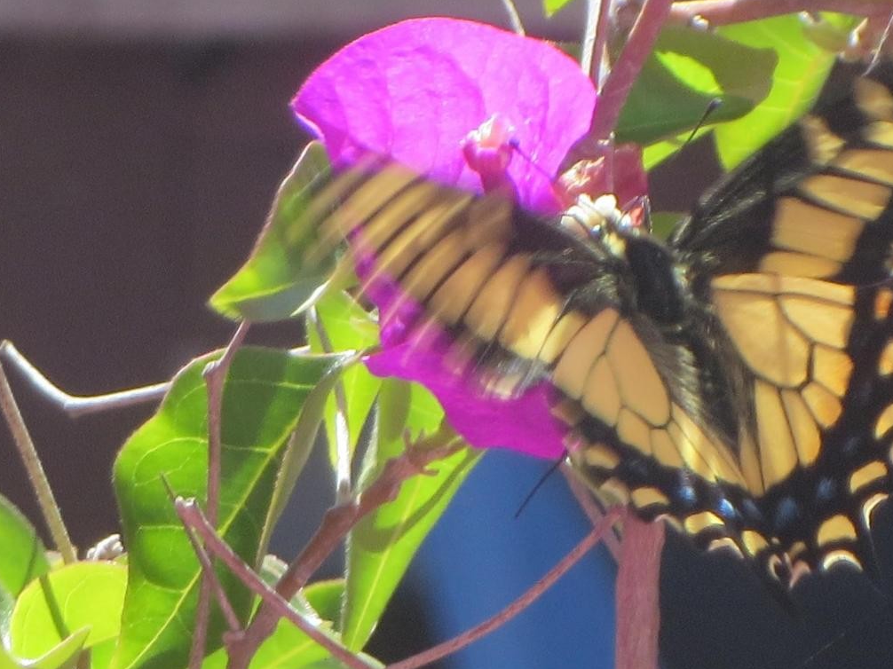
(1) Checking: how far is the pink flower bract seen at (470, 149) from my camera right now?
(a) 304.1 cm
(b) 29.3 cm
(c) 139.4 cm
(d) 63.9 cm
Solution: b
(2) Compared with the surface at (619, 287), is the surface at (72, 618) closer to the camera?
(a) No
(b) Yes
Solution: b
(3) Tell me how far it is between the surface at (619, 287) and the pink flower bract seen at (470, 149).
(a) 11.4 cm
(b) 7.8 cm
(c) 5.3 cm
(d) 16.7 cm
Solution: b
